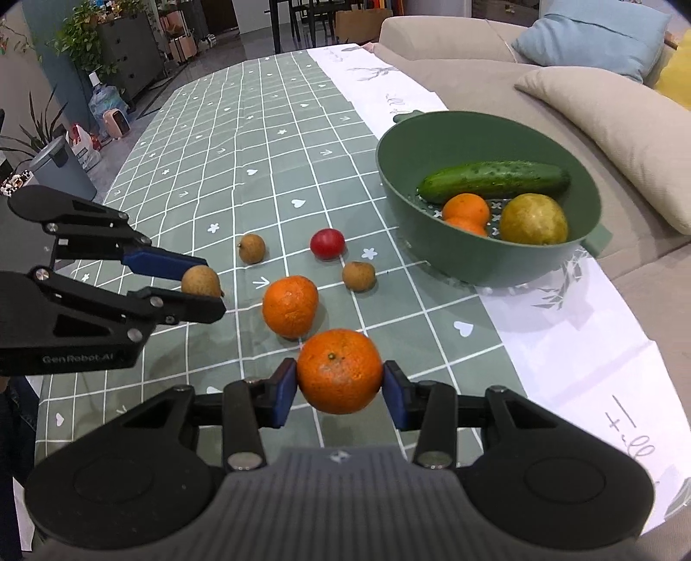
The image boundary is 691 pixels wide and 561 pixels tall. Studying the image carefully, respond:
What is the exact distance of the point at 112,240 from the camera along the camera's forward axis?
0.500 ft

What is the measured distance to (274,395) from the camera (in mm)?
101

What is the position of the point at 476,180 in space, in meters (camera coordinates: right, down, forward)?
(0.125, -0.102, 0.268)

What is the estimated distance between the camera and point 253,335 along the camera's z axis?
253 mm

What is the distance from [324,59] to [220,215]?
0.644 metres

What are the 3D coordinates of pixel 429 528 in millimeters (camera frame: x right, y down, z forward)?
(13, 36, 38)

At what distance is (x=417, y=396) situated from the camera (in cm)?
10.2

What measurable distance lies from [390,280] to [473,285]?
0.235 ft

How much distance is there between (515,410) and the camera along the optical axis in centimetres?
7.6

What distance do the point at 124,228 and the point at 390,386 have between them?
0.568ft

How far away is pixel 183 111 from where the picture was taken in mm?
610

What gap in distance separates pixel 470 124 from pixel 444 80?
380mm

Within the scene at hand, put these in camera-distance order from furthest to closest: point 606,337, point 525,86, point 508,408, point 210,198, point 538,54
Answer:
point 538,54, point 525,86, point 210,198, point 606,337, point 508,408

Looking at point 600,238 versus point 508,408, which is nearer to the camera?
point 508,408

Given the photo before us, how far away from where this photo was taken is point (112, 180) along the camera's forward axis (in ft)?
4.472

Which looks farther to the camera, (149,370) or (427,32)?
(427,32)

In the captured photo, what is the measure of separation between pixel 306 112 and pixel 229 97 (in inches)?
10.49

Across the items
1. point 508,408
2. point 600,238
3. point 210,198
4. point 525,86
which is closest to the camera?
point 508,408

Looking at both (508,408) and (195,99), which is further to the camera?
(195,99)

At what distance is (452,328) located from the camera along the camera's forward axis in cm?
23.7

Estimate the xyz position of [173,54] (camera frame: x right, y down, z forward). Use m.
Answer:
(-2.205, -3.142, 3.002)

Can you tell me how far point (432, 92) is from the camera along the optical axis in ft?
1.606

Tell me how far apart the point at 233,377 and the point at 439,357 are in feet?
0.505
